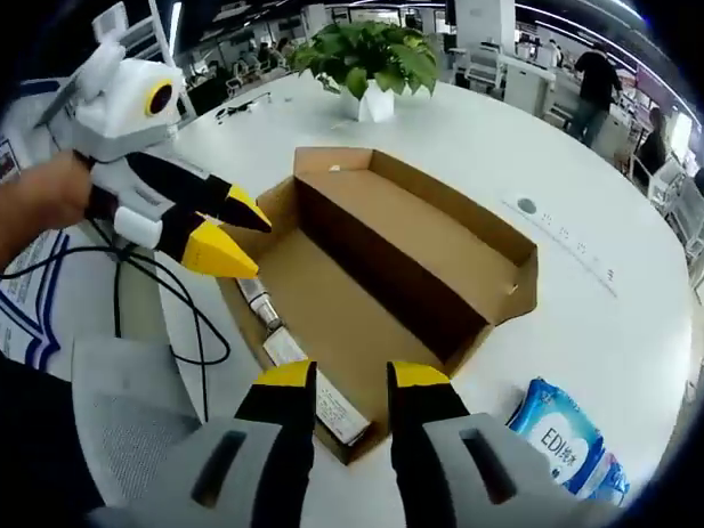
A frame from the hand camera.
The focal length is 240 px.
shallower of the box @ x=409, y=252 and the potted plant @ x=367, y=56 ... The box
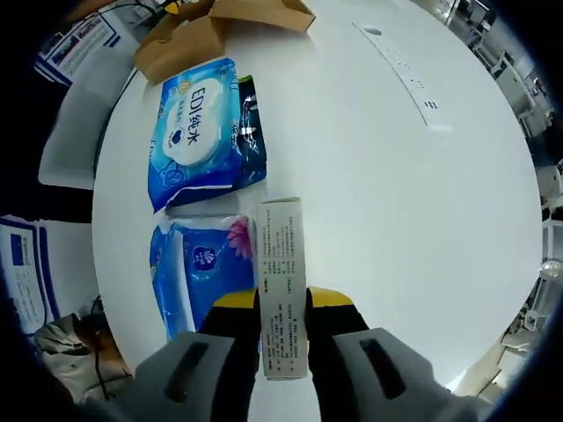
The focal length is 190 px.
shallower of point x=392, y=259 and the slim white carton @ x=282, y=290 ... The slim white carton @ x=282, y=290
